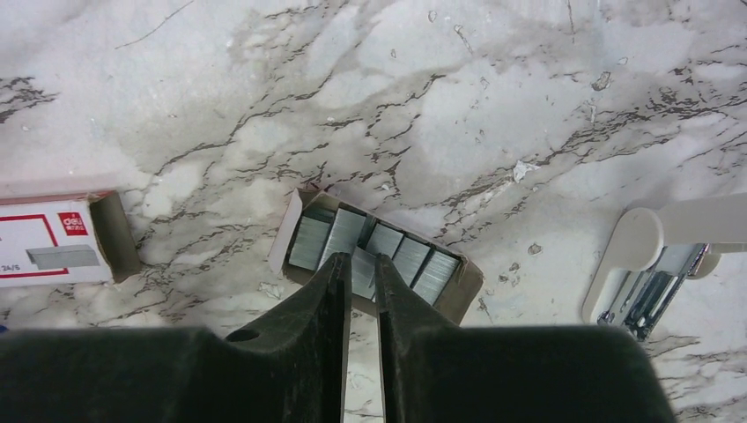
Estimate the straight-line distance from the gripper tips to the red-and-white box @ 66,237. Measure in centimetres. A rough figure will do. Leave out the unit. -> 12
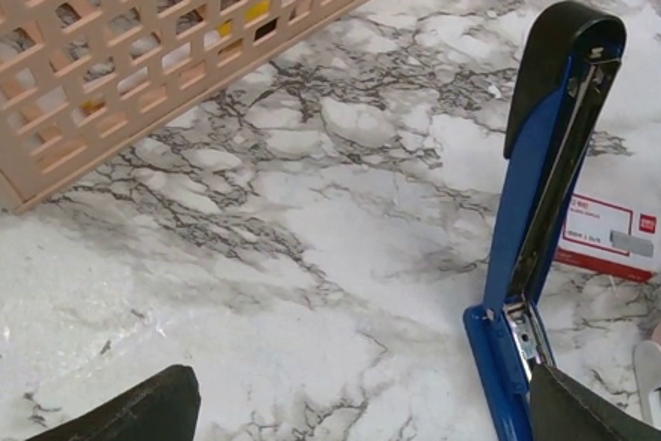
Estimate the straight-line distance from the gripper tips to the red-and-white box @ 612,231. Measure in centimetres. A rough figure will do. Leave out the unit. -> 24
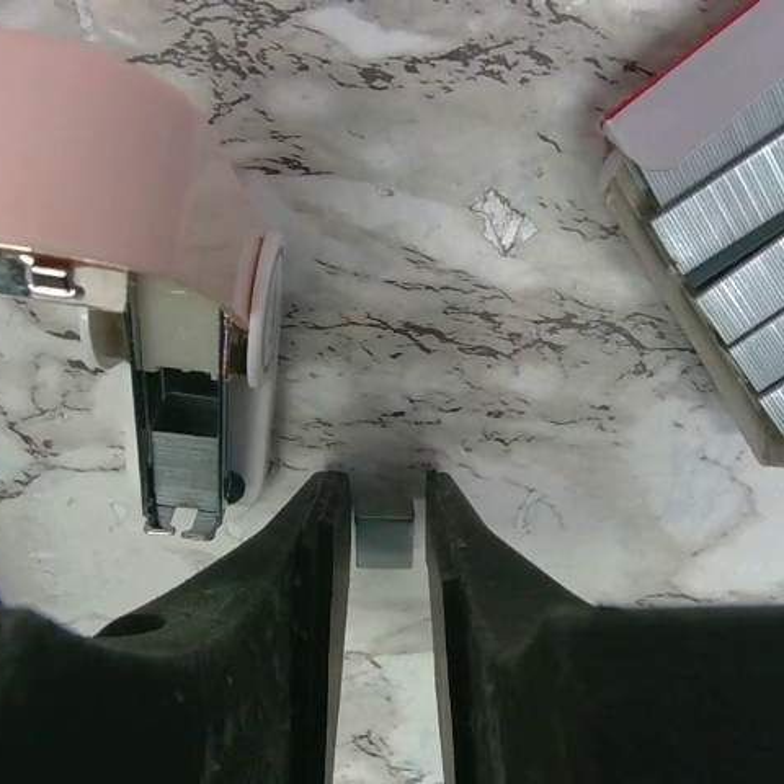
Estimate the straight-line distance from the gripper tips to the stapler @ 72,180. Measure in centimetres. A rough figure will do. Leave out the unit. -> 11
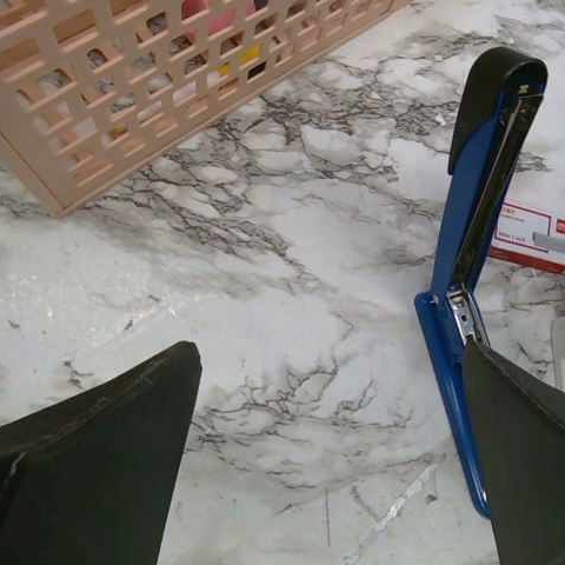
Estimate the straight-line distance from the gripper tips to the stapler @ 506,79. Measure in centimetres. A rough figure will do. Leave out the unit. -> 14
